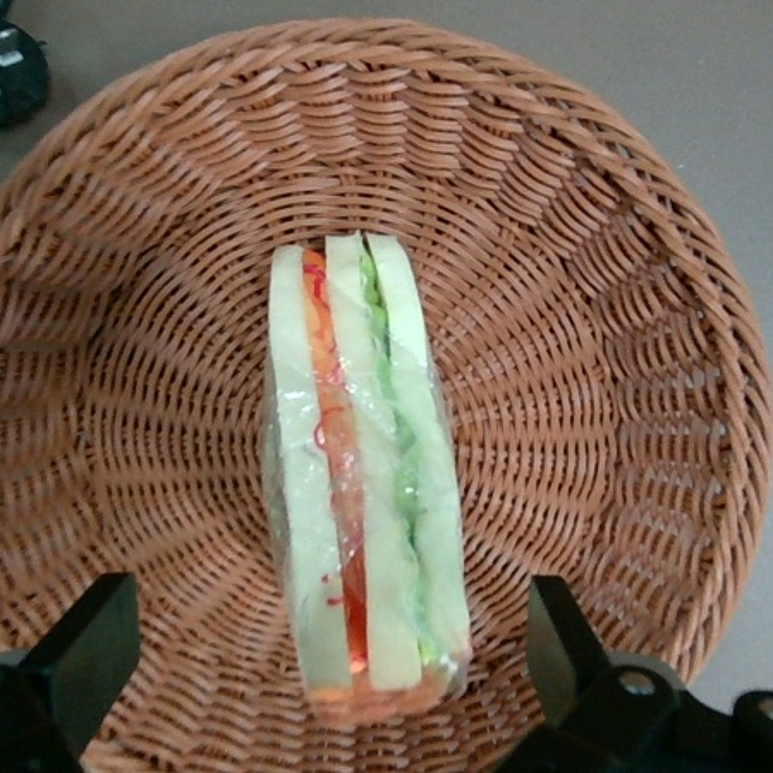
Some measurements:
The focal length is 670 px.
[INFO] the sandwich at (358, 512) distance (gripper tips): 2.1 centimeters
